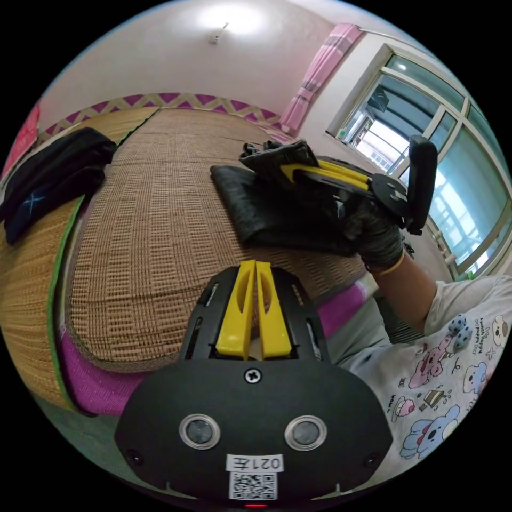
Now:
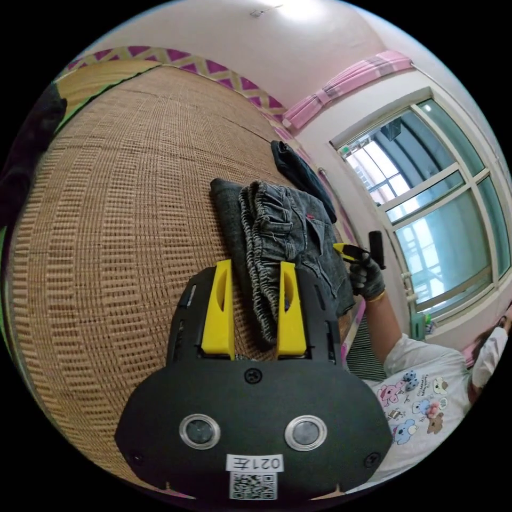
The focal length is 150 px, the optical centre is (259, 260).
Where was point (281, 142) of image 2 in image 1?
[269, 142]
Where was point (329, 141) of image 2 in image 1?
[325, 130]
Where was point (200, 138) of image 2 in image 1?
[202, 151]
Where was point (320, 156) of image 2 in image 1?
[324, 147]
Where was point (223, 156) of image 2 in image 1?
[220, 157]
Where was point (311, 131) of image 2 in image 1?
[308, 128]
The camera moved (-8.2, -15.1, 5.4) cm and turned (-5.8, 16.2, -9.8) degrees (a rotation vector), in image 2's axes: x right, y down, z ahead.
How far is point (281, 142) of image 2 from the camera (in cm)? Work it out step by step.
In image 1: (269, 142)
Lens distortion: too large to triangulate
Depth by eye ≈ 42.3 cm
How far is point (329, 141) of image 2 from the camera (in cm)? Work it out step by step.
In image 1: (325, 130)
Lens distortion: too large to triangulate
Depth by eye ≈ 98.6 cm
